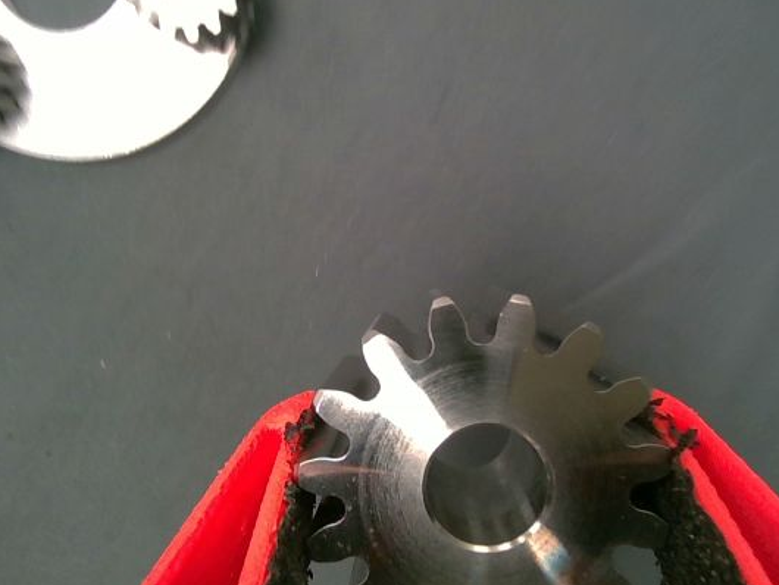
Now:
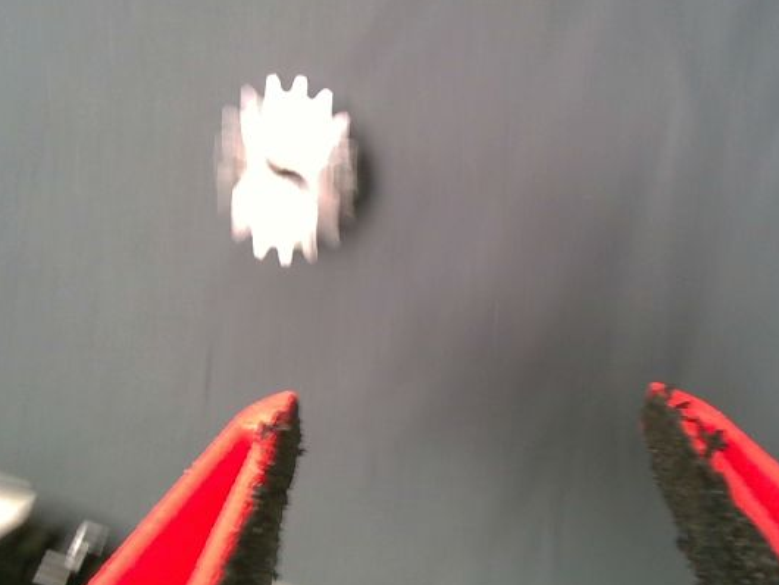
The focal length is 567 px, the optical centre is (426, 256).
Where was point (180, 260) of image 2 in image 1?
hidden
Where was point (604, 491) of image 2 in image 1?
out of view
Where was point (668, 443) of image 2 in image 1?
on the gripper
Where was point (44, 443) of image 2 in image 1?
out of view
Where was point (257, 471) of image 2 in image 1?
on the gripper
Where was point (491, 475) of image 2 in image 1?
out of view
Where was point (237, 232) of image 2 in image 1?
hidden
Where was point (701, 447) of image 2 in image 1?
on the gripper
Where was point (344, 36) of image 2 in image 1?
hidden
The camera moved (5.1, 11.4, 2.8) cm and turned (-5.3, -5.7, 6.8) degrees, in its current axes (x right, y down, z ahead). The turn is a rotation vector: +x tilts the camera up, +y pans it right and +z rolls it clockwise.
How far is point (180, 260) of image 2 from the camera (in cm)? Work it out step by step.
Same point in image 1: hidden, so can't triangulate
Depth ≈ 23.6 cm
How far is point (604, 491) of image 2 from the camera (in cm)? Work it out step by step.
Same point in image 1: out of view, so can't triangulate
Depth ≈ 24.4 cm
